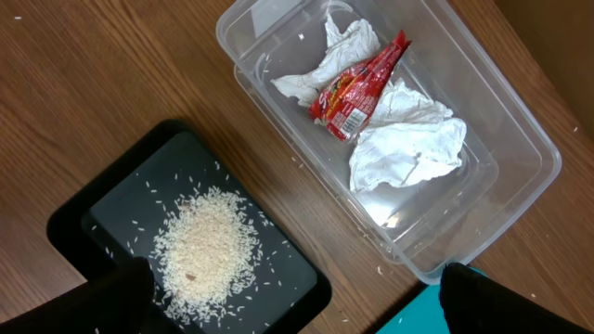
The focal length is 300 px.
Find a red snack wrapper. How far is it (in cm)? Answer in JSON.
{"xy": [343, 107], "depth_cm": 34.8}
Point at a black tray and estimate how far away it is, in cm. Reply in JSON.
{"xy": [168, 163], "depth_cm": 35.0}
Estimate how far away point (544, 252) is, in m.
0.408
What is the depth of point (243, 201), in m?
0.359
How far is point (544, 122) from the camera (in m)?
0.404
